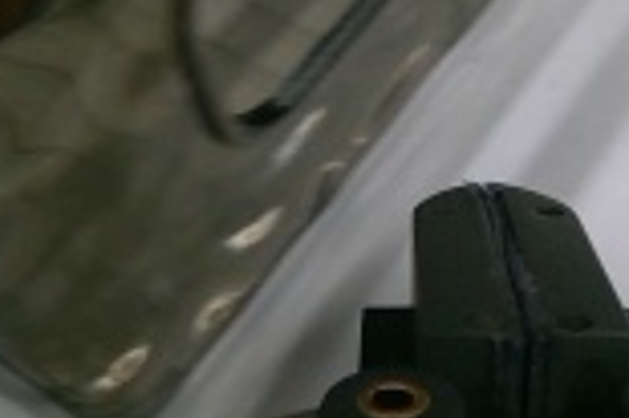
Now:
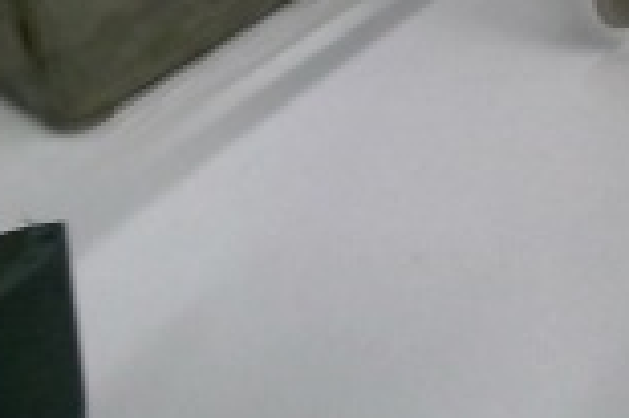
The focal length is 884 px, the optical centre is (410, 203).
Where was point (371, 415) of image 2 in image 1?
out of view
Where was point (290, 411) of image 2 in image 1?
out of view
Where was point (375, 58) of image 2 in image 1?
out of view
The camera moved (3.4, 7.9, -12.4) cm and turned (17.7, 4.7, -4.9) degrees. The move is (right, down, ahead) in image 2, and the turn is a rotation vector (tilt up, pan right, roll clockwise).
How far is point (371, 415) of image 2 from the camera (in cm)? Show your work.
In image 1: out of view, so can't triangulate
Estimated depth ≈ 17.2 cm
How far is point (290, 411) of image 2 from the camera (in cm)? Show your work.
In image 1: out of view, so can't triangulate
Estimated depth ≈ 17.1 cm
